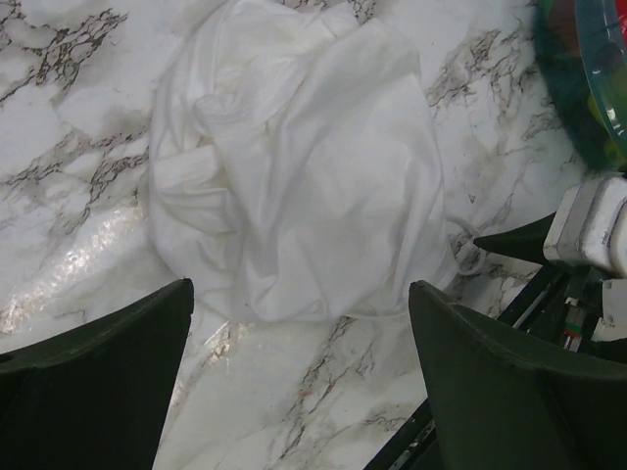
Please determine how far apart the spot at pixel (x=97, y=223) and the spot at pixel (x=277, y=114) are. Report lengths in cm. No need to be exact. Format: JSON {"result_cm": 14}
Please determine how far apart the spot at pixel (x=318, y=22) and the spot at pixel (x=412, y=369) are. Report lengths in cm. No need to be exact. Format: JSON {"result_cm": 29}
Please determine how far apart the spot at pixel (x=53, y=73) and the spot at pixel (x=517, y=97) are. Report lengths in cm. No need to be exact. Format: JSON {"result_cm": 37}
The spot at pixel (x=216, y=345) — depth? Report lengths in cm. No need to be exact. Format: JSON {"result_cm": 28}
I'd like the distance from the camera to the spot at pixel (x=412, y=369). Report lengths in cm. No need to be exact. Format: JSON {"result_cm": 33}
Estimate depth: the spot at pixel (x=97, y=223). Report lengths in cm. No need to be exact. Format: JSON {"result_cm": 25}
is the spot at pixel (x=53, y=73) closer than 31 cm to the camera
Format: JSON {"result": true}
